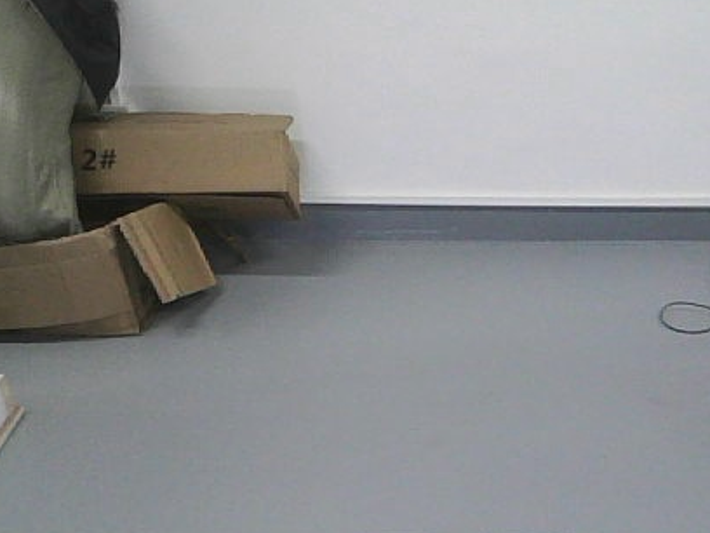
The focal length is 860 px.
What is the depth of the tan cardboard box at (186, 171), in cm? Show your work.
Real size ≈ 26.0 cm
Opposite edges: (186, 114), (186, 215)
Size in the image = 215 - 114 = 101 px
Depth = focal length × real size / size in the image = 860 × 26.0 / 101 = 221.4 cm
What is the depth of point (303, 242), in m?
2.45
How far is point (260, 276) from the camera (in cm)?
227.5
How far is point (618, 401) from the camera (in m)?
1.81
